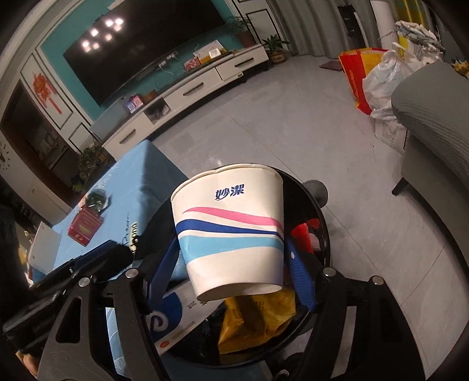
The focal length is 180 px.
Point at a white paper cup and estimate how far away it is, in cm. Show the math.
Pixel: (228, 210)
Opposite edges: (178, 238), (283, 224)
Apparent size = √((283 - 178)² + (238 - 224)²) = 106 px
Real size ≈ 6.5 cm
Distance from the camera = focal length × real size / apparent size = 180 × 6.5 / 106 = 11.0 cm
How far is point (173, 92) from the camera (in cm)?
152.1
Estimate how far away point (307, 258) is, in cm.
8.4
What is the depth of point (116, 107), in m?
1.435
